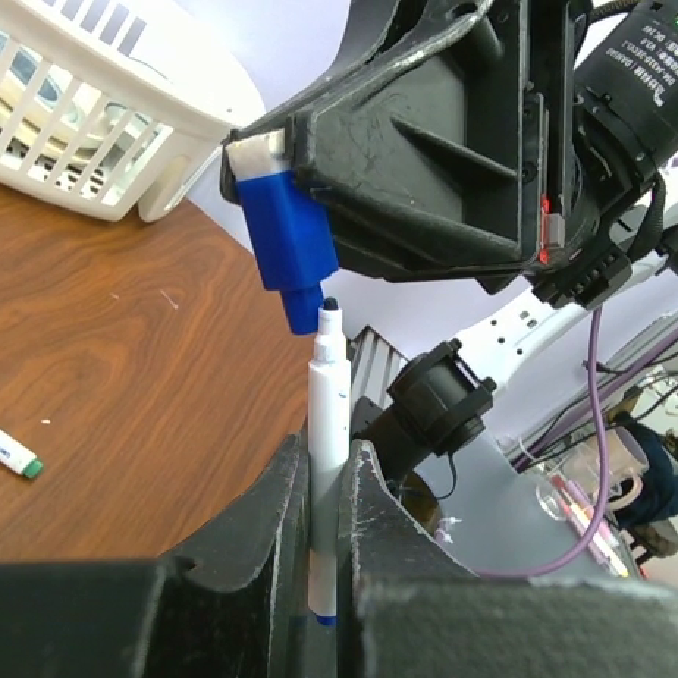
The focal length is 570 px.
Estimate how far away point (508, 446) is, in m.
0.88
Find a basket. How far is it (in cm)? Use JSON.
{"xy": [96, 106], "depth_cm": 44.8}
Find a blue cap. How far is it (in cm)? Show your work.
Position in the image: (288, 226)
Opposite edges: (274, 173), (316, 331)
Size in the image = √((316 − 274)² + (331 − 173)²) = 163 px
Real size ≈ 3.2 cm
Depth = focal length × real size / size in the image = 570 × 3.2 / 163 = 11.2 cm
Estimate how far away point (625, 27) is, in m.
0.23
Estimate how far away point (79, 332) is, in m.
0.43
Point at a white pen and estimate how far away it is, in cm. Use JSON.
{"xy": [330, 370], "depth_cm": 12.0}
